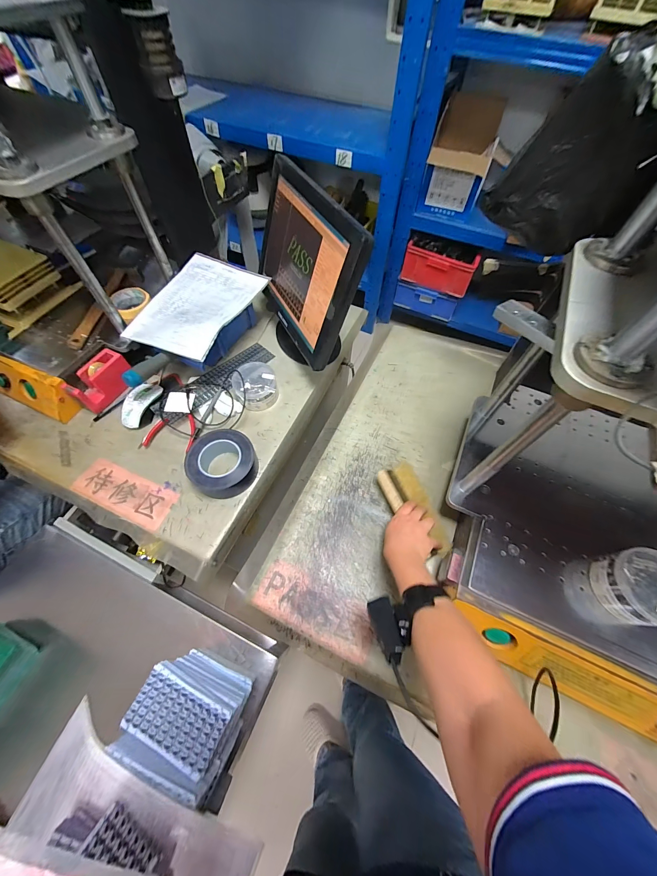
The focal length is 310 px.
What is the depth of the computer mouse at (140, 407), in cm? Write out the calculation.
Opposite edges: (156, 383), (125, 427)
Actual size across the view ≈ 12.2 cm
Size in pixels = √((156 − 125)² + (427 − 383)²) = 54 px
Depth = focal length × actual size / size in pixels = 310 × 12.2 / 54 = 70.0 cm
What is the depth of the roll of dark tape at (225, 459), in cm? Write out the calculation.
Opposite edges: (183, 464), (258, 464)
Actual size across the view ≈ 15.2 cm
Size in pixels = 258 − 183 = 75 px
Depth = focal length × actual size / size in pixels = 310 × 15.2 / 75 = 62.8 cm
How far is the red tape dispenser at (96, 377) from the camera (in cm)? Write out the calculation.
Opposite edges: (77, 401), (125, 359)
Actual size across the view ≈ 14.6 cm
Size in pixels = √((125 − 77)² + (401 − 359)²) = 64 px
Depth = focal length × actual size / size in pixels = 310 × 14.6 / 64 = 70.7 cm
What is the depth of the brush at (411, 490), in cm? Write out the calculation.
Opposite edges: (393, 467), (443, 556)
Actual size across the view ≈ 19.9 cm
Size in pixels = √((443 − 393)² + (556 − 467)²) = 102 px
Depth = focal length × actual size / size in pixels = 310 × 19.9 / 102 = 60.5 cm
